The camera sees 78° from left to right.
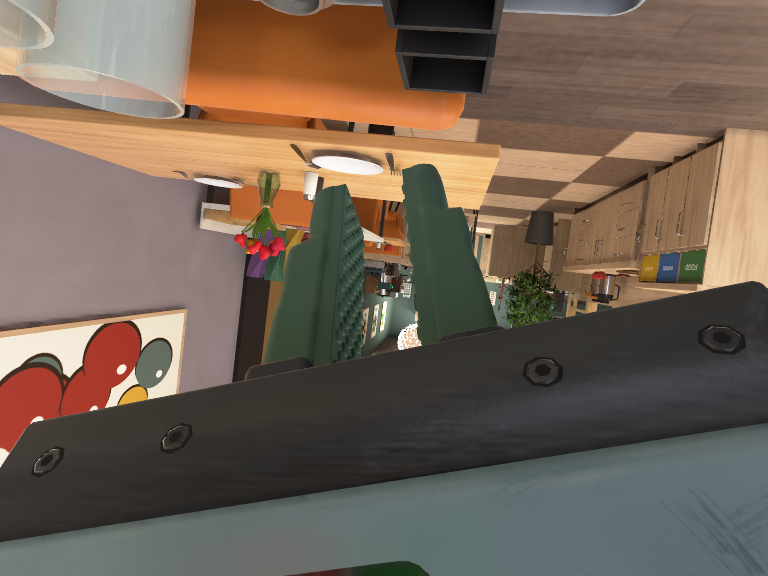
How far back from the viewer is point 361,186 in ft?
4.64

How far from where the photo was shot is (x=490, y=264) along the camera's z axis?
8443 mm

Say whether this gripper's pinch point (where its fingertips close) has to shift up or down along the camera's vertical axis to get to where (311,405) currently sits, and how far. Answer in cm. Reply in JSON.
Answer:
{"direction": "down", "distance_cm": 4.3}

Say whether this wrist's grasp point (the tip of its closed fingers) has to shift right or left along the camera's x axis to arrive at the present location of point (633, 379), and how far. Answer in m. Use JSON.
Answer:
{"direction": "right", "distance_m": 0.030}

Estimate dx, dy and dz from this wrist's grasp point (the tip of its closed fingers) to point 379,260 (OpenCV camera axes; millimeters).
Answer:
(-57, -327, 5972)

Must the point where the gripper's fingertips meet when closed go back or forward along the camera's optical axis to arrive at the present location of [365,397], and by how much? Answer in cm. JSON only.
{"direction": "back", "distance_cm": 8.7}

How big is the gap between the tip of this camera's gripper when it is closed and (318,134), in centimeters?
86.3

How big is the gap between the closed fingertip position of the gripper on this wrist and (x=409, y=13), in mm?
154

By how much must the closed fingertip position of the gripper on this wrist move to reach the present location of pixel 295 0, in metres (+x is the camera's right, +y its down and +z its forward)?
(-0.061, -0.173, 0.180)

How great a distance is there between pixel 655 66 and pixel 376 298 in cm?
670.4

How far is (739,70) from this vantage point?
6.413ft

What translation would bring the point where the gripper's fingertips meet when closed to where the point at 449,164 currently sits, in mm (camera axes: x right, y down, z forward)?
(138, -232, 846)

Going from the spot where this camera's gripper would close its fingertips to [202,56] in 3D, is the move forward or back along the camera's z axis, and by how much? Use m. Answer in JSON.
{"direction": "forward", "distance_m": 0.306}

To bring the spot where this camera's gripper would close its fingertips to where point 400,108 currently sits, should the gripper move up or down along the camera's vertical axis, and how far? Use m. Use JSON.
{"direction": "up", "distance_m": 0.142}

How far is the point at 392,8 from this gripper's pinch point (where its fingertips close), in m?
0.14

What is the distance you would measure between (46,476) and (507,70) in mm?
2469

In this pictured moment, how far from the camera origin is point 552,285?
6714 millimetres

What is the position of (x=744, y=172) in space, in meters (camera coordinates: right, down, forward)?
(1.950, -0.625, 2.576)

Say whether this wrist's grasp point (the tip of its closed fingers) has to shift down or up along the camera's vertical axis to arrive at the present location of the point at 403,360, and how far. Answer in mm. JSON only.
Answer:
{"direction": "down", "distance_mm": 37}

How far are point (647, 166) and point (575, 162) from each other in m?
0.50
